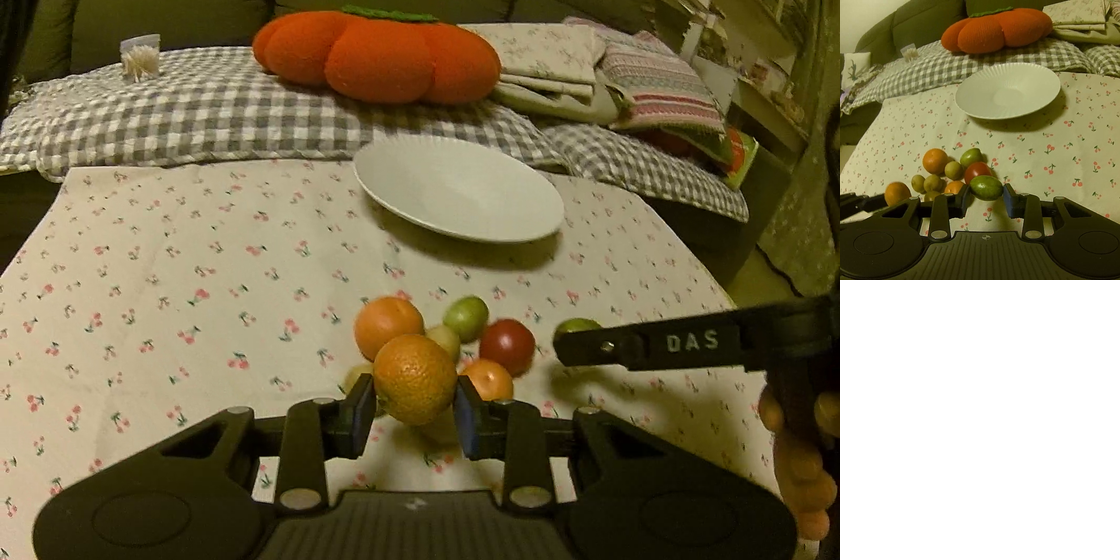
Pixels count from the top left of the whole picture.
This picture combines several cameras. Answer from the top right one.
Checking: how far is the green tomato at (971, 155) from the spot at pixel (1070, 144)? Use a full sentence. -> Measured in 3D, the distance from the green tomato at (971, 155) to the spot at pixel (1070, 144) is 6.0 in.
What's the z-distance of the green tomato at (971, 155) from the camera? Use a full sentence. -> The green tomato at (971, 155) is at a depth of 9.2 in.
Check whether the green fruit at (986, 187) lies at a greater depth than the spot at pixel (968, 227). Write 1 for yes and 0 for no. -> 0
Q: distance between the spot at pixel (907, 126) and the green fruit at (986, 187)? Use a full sentence. -> The vector from the spot at pixel (907, 126) to the green fruit at (986, 187) has a length of 12.6 in.
is the camera less than 7.1 in away from the white plate at (1008, 90)
Write 1 for yes and 0 for no. -> 0
